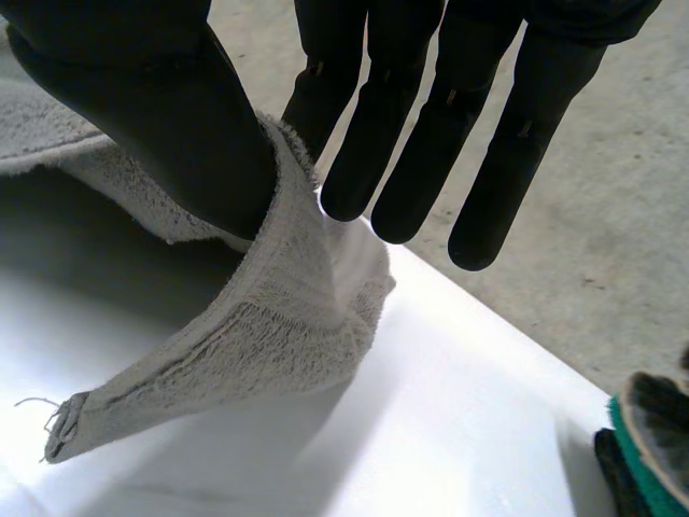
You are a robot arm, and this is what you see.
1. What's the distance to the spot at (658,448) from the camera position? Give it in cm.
It's roughly 24.9 centimeters from the lens.
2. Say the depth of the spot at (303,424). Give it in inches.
Roughly 9.0 inches from the viewpoint.
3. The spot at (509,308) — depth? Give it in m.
Close to 0.587 meters.
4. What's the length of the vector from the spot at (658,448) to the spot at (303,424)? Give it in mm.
About 211 millimeters.
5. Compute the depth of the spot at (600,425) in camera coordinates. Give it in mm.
The depth is 431 millimeters.
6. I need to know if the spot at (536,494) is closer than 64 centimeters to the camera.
yes
